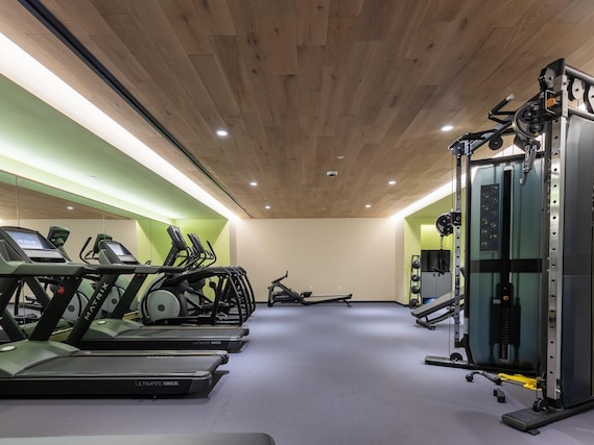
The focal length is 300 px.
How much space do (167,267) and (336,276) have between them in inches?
231

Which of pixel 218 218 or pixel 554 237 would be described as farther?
pixel 218 218

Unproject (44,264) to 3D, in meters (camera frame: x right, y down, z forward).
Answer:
(-2.28, 0.38, 2.80)

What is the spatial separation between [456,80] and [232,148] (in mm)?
2427

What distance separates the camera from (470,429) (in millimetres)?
2231

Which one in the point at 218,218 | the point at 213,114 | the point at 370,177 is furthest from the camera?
the point at 218,218

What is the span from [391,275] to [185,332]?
6.66 m

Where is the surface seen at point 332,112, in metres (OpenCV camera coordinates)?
(0.33, -1.01, 2.75)

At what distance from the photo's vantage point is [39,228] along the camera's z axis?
463cm

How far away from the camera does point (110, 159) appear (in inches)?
149

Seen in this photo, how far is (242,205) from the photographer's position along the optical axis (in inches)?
293

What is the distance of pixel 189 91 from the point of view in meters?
2.45

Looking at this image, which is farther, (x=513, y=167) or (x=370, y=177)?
(x=370, y=177)

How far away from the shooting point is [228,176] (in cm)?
489

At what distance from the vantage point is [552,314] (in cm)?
209

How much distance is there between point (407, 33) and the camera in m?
1.80

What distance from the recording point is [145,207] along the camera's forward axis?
7.26 meters

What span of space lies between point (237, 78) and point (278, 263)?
7646 mm

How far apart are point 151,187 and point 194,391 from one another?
3494 mm

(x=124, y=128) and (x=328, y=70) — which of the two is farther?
(x=124, y=128)

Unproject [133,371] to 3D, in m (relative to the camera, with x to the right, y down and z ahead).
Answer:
(-1.54, 1.40, 2.89)

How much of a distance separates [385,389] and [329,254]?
257 inches

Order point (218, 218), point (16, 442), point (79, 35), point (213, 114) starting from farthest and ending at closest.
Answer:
point (218, 218) > point (213, 114) > point (79, 35) > point (16, 442)
